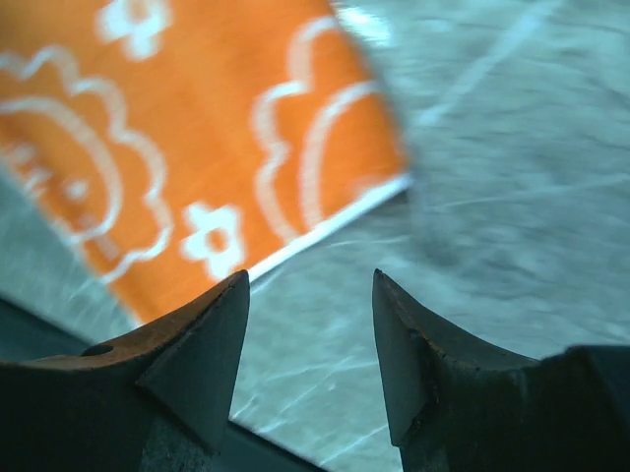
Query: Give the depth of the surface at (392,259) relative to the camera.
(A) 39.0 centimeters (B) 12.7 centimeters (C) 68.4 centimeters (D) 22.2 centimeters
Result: (D) 22.2 centimeters
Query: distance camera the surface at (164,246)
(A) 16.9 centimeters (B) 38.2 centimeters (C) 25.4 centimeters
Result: (C) 25.4 centimeters
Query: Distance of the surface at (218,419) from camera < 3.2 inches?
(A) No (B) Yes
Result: (A) No
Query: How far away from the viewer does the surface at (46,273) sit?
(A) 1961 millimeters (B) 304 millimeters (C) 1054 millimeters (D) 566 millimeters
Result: (B) 304 millimeters
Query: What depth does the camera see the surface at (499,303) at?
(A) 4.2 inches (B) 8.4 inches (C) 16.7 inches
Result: (B) 8.4 inches
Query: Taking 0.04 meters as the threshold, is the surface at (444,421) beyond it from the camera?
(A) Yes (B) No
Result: (A) Yes
